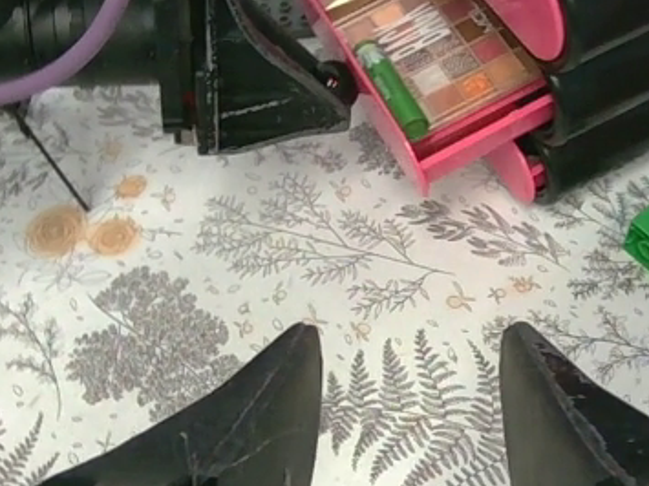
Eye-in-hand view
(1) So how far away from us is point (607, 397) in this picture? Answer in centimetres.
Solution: 9.9
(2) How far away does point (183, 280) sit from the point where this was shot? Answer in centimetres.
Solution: 50.5
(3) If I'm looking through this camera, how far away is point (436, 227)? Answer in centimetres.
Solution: 49.6
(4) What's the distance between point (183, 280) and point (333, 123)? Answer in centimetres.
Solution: 14.1
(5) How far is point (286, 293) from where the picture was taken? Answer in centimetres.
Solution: 48.9
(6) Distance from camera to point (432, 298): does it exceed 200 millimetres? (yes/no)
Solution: yes
